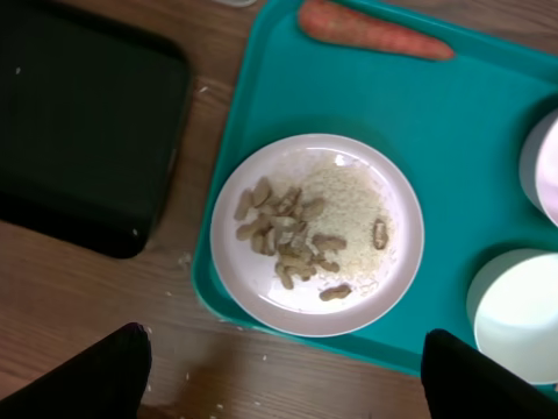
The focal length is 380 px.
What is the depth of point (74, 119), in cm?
33.6
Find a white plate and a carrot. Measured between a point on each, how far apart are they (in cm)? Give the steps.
White plate: pixel (292, 310), depth: about 36.4 cm
Carrot: pixel (330, 22), depth: about 28.5 cm
Gap across the image: about 23.9 cm
Depth gap = 36.4 - 28.5 = 7.9 cm
Total distance = sqrt(gap across the image^2 + depth gap^2) = sqrt(23.9^2 + 7.9^2) = 25.2 cm
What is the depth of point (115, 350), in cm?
7.7
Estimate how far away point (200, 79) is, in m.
0.327
